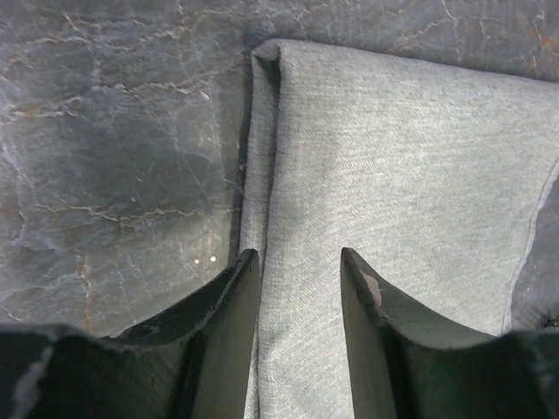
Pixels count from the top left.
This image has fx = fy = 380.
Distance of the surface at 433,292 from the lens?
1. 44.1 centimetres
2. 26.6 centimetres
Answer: 2
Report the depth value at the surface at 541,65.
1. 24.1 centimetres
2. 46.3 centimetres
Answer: 1
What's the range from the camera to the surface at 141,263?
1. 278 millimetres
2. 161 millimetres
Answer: 2
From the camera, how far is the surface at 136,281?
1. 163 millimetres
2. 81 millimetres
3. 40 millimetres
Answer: 1
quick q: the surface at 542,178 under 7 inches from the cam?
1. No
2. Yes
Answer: 1
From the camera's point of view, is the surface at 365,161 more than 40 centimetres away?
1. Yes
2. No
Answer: 2
